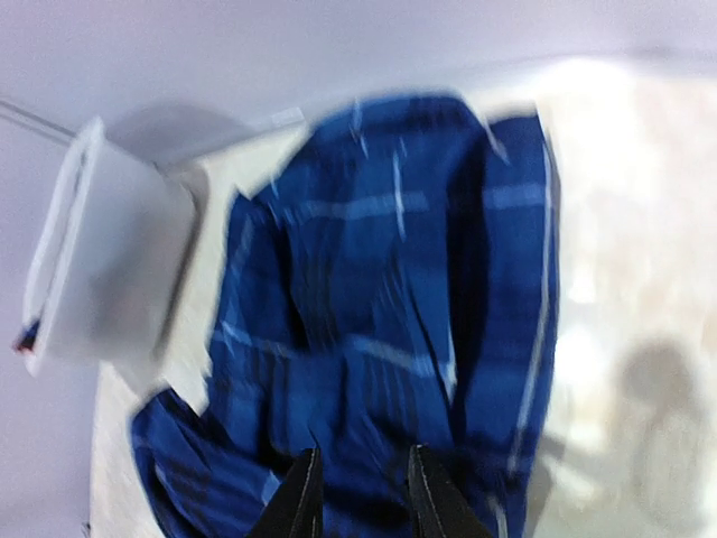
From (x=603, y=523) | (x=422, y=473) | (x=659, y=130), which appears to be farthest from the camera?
(x=659, y=130)

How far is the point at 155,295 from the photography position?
14.67 inches

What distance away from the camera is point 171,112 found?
1.337 feet

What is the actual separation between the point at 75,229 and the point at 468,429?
1.125 feet

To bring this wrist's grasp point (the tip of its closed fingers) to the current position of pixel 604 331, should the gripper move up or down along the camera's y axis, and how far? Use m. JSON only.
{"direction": "up", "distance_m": 0.023}

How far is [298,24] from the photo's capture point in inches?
9.27

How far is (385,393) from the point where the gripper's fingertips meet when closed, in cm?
8.3

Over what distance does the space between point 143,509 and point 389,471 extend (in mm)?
415

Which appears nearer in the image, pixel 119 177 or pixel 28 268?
pixel 119 177

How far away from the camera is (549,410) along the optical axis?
160mm

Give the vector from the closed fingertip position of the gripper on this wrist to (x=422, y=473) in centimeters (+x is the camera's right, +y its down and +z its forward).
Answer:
(1.3, -0.7, -1.7)

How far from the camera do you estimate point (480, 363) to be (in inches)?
6.56

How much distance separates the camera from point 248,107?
37.1 centimetres

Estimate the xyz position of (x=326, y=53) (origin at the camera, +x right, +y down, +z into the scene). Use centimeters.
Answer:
(-2.6, -16.7, 26.6)

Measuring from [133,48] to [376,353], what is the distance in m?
0.35

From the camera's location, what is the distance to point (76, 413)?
0.53 m

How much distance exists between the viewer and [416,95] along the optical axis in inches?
9.04

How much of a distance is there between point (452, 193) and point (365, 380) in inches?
3.90

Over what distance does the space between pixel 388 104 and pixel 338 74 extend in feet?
0.26

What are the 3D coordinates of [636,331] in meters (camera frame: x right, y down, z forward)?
(0.128, 0.029, 0.144)

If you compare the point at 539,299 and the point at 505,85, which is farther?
the point at 505,85

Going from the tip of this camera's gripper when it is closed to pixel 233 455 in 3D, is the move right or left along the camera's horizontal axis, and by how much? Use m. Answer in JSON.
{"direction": "left", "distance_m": 0.066}

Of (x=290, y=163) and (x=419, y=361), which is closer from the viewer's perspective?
(x=419, y=361)

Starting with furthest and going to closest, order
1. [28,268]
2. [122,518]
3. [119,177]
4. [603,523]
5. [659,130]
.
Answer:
[28,268]
[122,518]
[119,177]
[659,130]
[603,523]

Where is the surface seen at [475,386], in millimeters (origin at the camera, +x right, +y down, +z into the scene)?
(53, 54, 164)

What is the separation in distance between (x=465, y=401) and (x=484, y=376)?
1.5 centimetres

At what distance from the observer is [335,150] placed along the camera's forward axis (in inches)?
10.62
